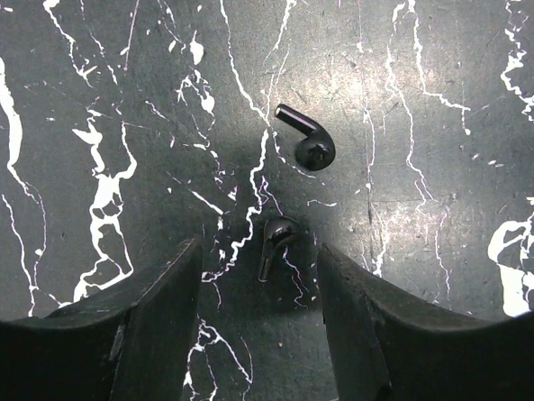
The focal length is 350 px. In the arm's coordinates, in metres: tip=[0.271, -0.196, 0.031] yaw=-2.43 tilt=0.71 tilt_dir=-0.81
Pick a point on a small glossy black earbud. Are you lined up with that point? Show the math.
Small glossy black earbud: pixel (314, 150)
Where the gripper would land if it went straight down: (260, 237)
Gap right in the picture ≈ 0.024 m
Gap up in the picture ≈ 0.040 m
Picture right, in the arm's axes = (cos(yaw), sin(yaw)) = (cos(-2.43), sin(-2.43)) = (-0.757, -0.653)
Picture up, in the arm's axes = (-sin(yaw), cos(yaw)) = (0.653, -0.757)
Move = gap right × picture right + gap up × picture up = 0.024 × (-0.757, -0.653) + 0.040 × (0.653, -0.757) = (0.008, -0.046) m
Target = tip + move = (0.271, -0.196) + (0.008, -0.046) = (0.279, -0.242) m
Distance to move = √(0.008² + (-0.046)²) = 0.047 m
Lined up (within 0.02 m)? 0.047 ≥ 0.02, so no
